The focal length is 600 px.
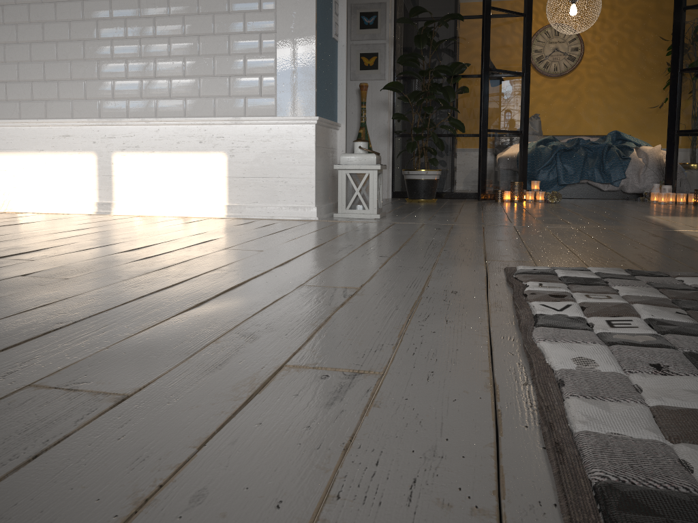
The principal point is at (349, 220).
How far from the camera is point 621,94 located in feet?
26.7

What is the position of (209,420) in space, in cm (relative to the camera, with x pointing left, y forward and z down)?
(17, 72, 24)

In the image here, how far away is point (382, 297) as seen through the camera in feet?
4.67

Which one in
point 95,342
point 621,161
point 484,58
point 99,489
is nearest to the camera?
point 99,489

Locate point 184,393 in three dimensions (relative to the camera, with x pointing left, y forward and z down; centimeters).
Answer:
(22, 81, 23)

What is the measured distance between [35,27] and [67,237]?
6.25ft

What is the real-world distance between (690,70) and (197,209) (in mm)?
4563

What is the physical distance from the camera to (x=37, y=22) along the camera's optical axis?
377 cm

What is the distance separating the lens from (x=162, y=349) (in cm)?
101

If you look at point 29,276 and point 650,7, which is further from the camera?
point 650,7

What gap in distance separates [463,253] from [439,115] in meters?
4.11

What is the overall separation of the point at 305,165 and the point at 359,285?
2.01 meters

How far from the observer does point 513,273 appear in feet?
5.42

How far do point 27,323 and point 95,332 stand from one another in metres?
0.16

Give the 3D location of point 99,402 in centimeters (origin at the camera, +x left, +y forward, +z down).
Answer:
(32, 78, 24)

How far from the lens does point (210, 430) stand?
2.29ft

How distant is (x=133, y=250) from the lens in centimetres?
219

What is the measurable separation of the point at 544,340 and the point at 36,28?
3.86 m

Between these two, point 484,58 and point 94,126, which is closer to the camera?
point 94,126

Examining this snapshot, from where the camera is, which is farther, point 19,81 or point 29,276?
point 19,81

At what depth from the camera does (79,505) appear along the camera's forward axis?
0.54 metres

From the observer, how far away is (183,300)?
1.38 m

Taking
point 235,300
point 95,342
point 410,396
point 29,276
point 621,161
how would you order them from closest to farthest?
point 410,396 < point 95,342 < point 235,300 < point 29,276 < point 621,161
